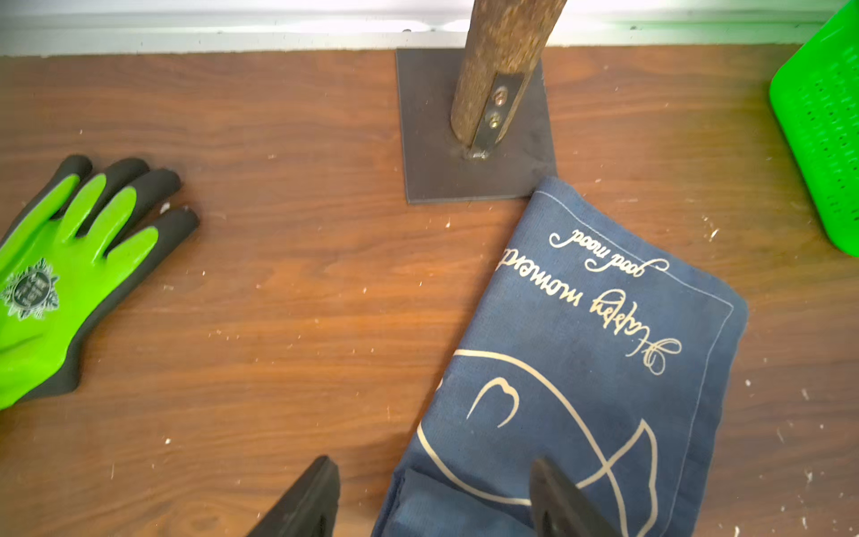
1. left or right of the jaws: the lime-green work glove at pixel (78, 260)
left
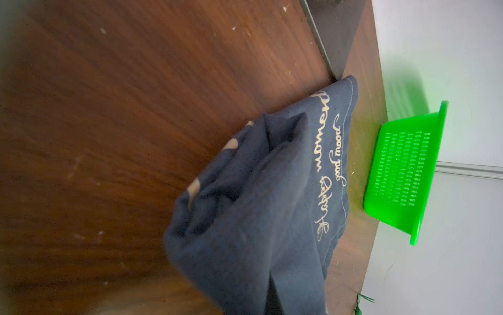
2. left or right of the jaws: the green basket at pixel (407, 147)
right
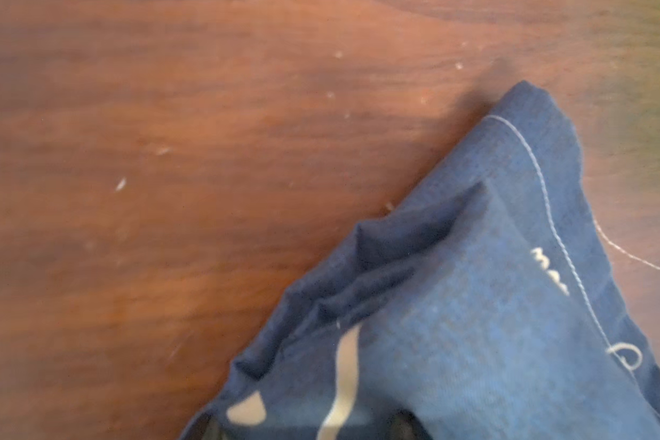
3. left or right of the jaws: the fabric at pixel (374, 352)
right
